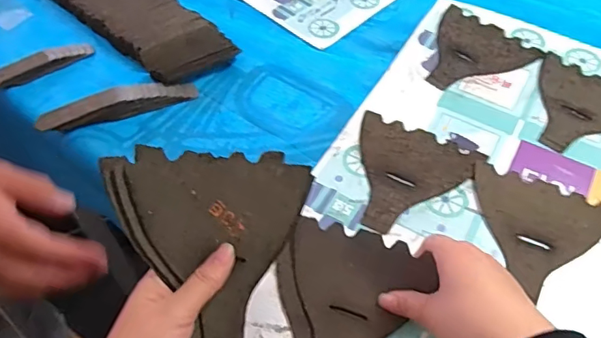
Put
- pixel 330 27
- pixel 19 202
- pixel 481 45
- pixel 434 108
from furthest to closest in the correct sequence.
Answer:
pixel 330 27 → pixel 481 45 → pixel 434 108 → pixel 19 202

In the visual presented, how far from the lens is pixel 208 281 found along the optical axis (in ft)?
1.04

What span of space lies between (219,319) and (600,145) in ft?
1.31

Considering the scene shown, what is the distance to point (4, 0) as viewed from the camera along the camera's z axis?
0.64 metres

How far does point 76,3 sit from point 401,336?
0.55 meters

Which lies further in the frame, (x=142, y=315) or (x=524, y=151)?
(x=524, y=151)

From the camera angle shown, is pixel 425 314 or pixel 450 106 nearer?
pixel 425 314

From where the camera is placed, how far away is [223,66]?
0.57 metres

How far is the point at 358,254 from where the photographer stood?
0.40 meters

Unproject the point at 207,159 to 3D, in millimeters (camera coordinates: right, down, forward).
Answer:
(-66, -7, 348)

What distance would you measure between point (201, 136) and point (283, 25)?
0.20m

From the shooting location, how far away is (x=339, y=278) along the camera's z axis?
0.39 metres

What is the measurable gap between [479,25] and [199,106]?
0.34 meters

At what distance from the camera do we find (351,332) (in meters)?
0.37

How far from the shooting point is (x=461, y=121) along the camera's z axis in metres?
0.50

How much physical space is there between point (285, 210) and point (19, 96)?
387mm

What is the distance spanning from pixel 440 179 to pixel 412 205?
40 millimetres

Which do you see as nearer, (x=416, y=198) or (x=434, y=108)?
(x=416, y=198)

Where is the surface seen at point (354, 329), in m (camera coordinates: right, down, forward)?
(0.041, 0.122, 0.370)

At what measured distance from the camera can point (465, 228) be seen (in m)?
0.42

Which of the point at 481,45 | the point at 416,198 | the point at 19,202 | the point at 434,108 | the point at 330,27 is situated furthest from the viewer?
the point at 330,27

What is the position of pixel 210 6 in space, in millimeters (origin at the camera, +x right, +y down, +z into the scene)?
(-119, -216, 648)

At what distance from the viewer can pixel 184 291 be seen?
310 mm
